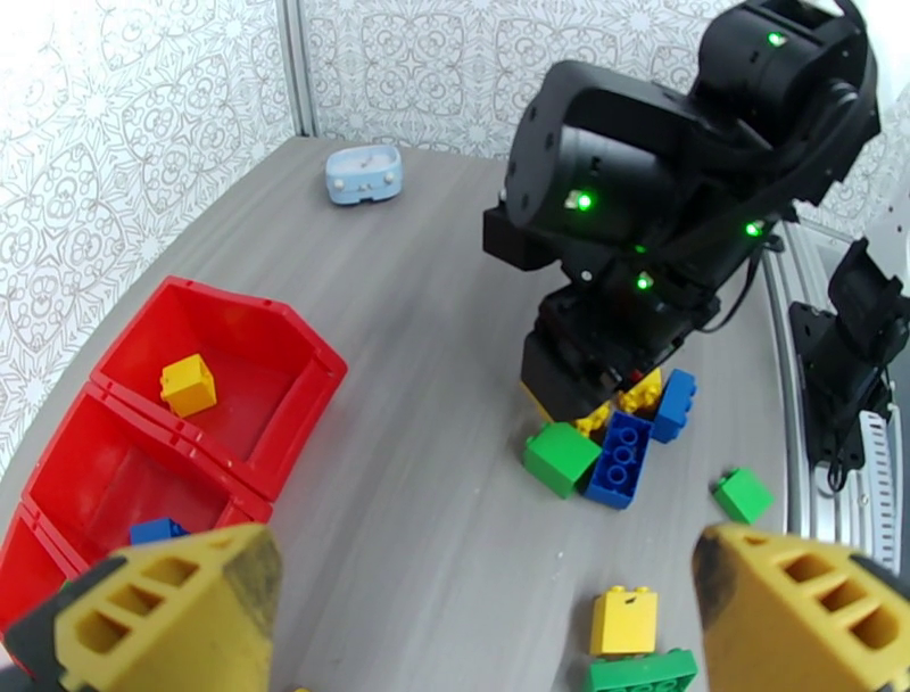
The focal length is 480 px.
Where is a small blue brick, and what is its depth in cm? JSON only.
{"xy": [671, 419], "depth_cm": 31.3}
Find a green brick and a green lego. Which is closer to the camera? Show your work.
Green brick: at (671, 672), depth ≈ 19.5 cm
Green lego: at (561, 452), depth ≈ 30.1 cm
Depths: 19.5 < 30.1
Answer: green brick
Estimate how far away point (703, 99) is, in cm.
18.0
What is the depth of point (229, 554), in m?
0.072
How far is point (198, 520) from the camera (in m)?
0.279
